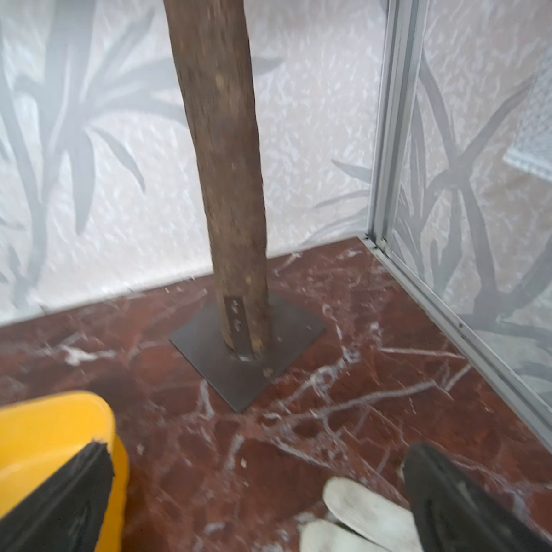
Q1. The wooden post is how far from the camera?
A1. It's roughly 20.1 centimeters from the lens.

